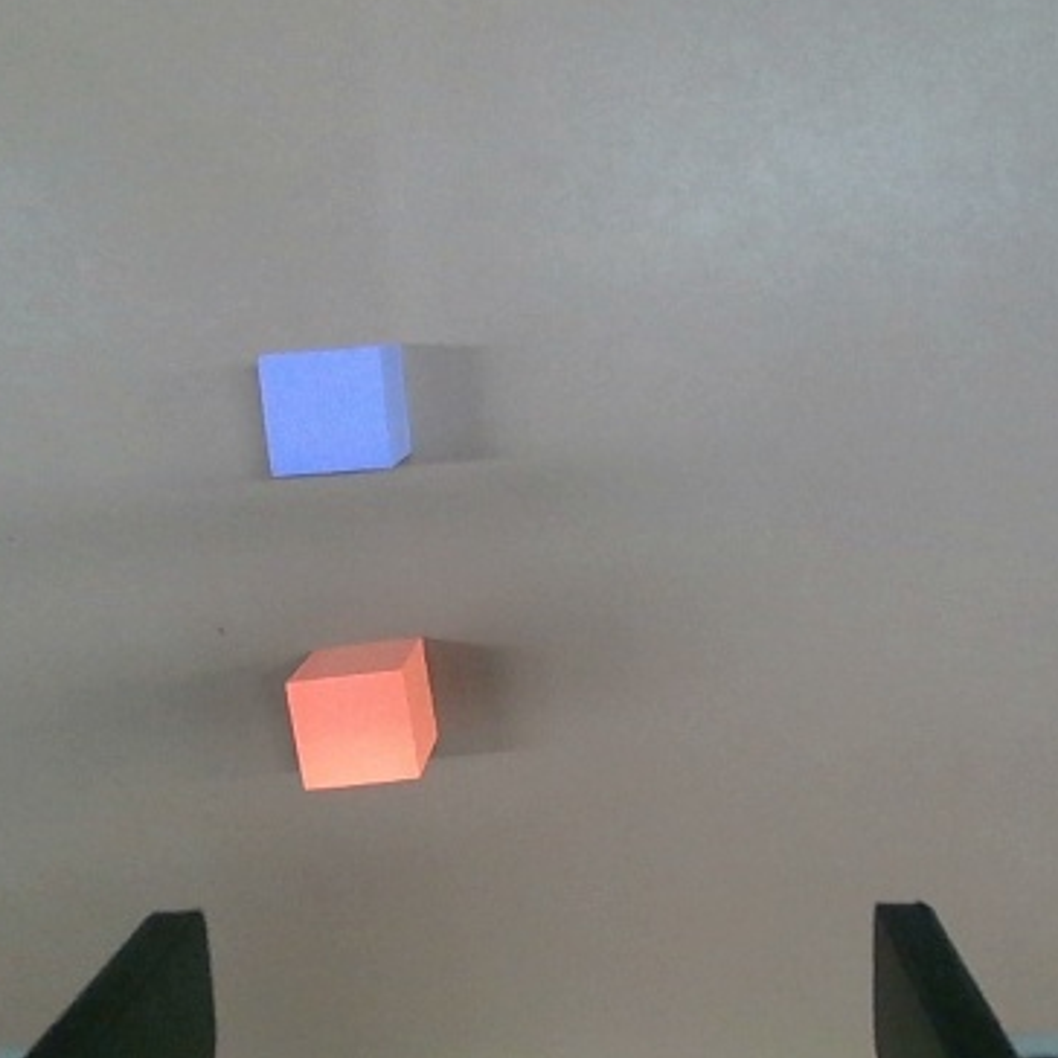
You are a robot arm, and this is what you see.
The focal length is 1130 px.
The real-world width of the blue block at (335, 411) is close to 0.07 m.
As the crow flies, the blue block at (335, 411) to the orange block at (361, 707) is 0.15 m.
Side to side, the width of the orange block at (361, 707) is about 0.07 m.
